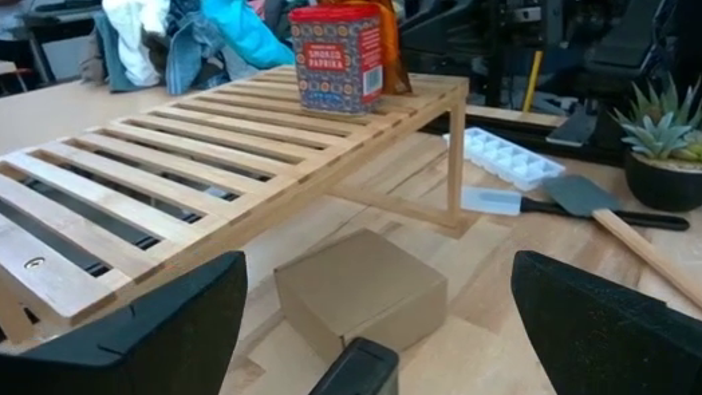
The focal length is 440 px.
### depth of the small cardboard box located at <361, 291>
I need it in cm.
I'd say 35.7 cm.

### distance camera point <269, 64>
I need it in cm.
The camera is 149.1 cm from point <269, 64>.

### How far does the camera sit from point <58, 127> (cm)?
111.9 cm.

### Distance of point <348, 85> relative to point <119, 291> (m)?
Around 0.244 m, point to point.

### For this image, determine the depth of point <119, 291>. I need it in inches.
7.5 in from the camera.

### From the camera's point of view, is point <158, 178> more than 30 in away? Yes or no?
no

